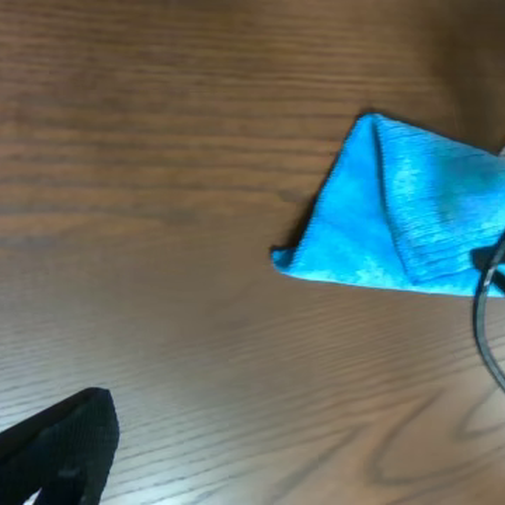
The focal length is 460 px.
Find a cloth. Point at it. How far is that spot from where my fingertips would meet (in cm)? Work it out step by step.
Where the fingertips would meet: pixel (317, 414), depth ≈ 9.5 cm
Cloth: pixel (422, 197), depth ≈ 36.7 cm
Ahead = object depth - fingertip depth = 36.7 - 9.5 = 27.2 cm
Right of the fingertips ≈ 8.2 cm
Down from the fingertips ≈ -7.9 cm
Straight-line distance = √(ahead² + right² + down²) = √(27.2² + 8.2² + (-7.9)²) = 29.5 cm
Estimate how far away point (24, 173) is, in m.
0.251
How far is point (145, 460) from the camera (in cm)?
28.8
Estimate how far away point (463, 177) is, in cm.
38.4
